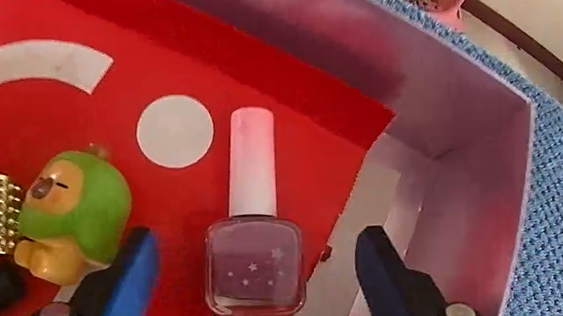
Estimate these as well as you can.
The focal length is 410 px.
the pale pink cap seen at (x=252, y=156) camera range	6 inches
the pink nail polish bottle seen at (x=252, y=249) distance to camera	5 inches
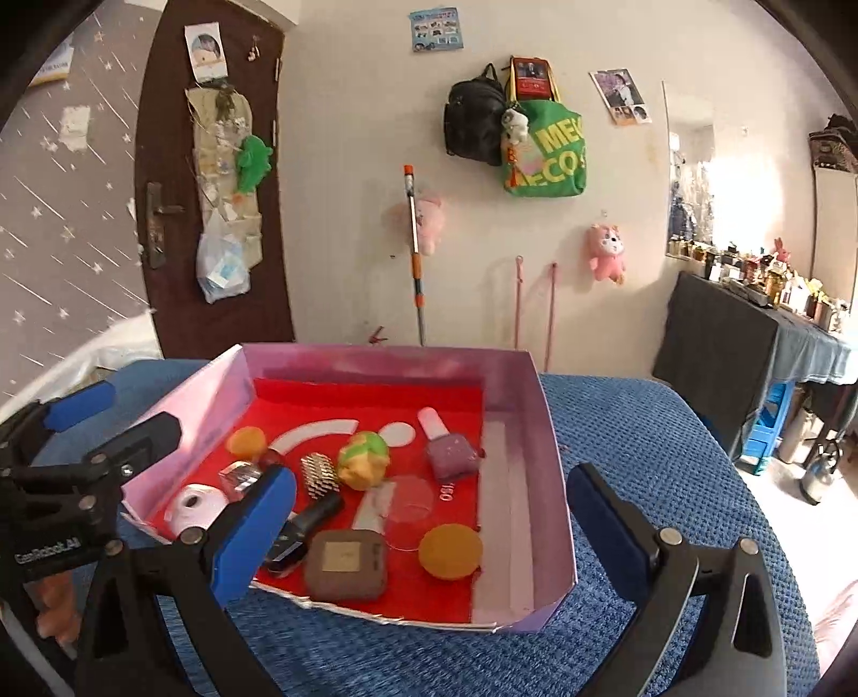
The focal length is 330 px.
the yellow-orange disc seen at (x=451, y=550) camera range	7 inches
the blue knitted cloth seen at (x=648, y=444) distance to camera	10 inches
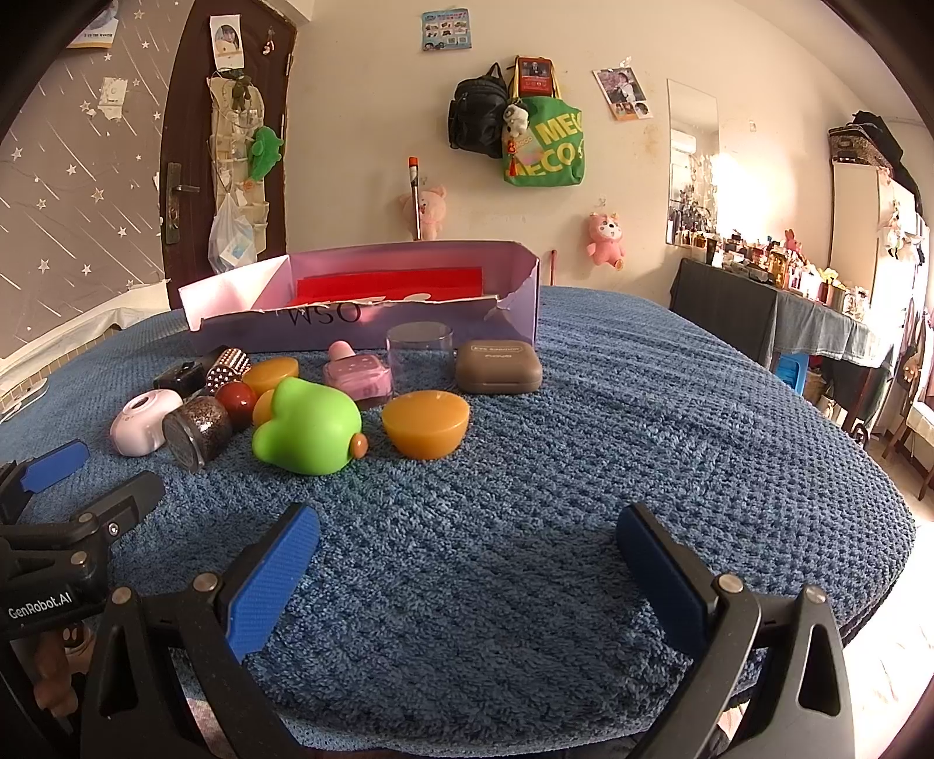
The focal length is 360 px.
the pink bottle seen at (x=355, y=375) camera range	7 inches
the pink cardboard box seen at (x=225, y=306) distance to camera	12 inches
